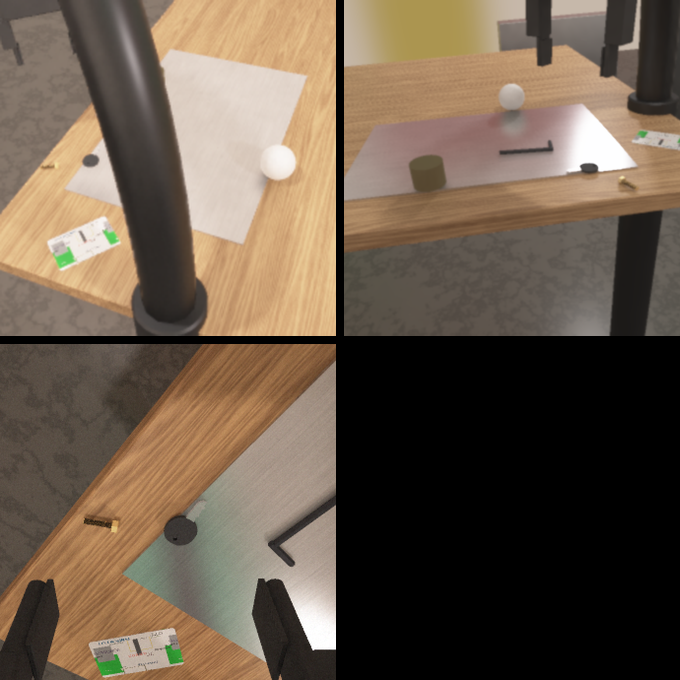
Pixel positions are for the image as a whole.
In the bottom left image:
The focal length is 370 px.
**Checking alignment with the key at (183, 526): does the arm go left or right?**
I'm going with right.

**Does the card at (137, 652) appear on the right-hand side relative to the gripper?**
no

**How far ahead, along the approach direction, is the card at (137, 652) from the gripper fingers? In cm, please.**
Approx. 14.8 cm.

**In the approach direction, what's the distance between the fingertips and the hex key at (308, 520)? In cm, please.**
14.8 cm more.

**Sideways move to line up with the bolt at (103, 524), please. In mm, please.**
Probably 39 mm left.

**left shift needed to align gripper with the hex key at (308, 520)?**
no

